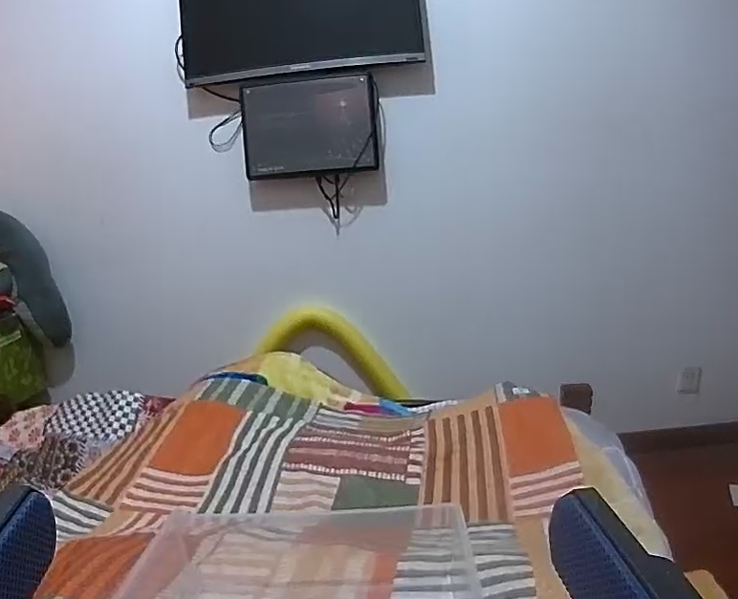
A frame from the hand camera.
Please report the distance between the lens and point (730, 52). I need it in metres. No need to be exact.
1.6 m
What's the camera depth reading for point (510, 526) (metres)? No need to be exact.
0.7 m
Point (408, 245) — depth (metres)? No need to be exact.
1.8 m
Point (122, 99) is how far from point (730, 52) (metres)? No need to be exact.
2.0 m
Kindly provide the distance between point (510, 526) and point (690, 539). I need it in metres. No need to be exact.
1.0 m
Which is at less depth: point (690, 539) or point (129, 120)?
point (690, 539)
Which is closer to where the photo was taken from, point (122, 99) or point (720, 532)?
point (720, 532)
